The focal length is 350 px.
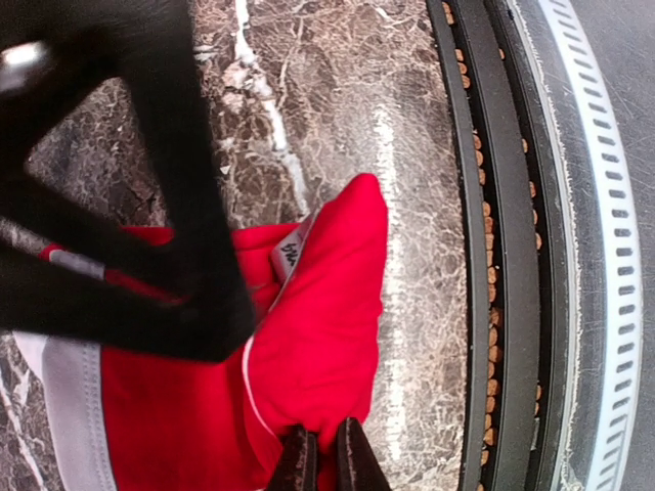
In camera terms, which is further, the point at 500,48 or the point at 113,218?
the point at 500,48

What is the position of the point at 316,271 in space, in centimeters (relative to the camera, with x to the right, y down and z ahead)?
(0.0, 0.6, 8.4)

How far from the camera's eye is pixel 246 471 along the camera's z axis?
0.11 meters

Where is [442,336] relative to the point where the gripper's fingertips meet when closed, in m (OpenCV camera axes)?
(0.048, -0.018, 0.042)

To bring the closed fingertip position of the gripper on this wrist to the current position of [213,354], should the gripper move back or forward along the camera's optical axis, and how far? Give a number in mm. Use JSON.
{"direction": "back", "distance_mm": 28}

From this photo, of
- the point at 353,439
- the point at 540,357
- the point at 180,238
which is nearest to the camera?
the point at 180,238

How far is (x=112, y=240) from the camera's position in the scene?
0.08 m

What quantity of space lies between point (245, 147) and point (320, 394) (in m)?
0.10

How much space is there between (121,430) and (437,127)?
0.619 ft

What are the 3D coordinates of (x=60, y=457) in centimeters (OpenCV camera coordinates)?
(-11.6, 9.5, 10.8)

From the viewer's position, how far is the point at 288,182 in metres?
0.14

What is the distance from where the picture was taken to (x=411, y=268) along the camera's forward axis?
137mm

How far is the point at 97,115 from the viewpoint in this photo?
0.435 ft

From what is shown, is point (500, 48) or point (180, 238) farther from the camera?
point (500, 48)

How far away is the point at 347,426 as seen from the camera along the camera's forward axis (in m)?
0.08

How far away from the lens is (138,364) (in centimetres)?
11.8

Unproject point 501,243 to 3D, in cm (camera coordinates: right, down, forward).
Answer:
(8.1, -0.1, 14.2)

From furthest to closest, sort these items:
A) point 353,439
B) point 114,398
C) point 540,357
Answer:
point 540,357
point 114,398
point 353,439

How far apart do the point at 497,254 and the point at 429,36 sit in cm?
11.4

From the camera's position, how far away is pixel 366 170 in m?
0.14

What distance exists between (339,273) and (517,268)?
102 mm

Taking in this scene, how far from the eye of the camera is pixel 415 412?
0.13 meters

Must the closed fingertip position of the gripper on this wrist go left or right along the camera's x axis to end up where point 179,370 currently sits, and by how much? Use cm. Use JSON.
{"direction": "left", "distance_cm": 5.3}

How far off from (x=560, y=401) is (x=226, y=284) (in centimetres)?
17.1

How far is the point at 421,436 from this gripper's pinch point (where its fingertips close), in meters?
0.06

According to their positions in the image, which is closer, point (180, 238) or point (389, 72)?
point (180, 238)
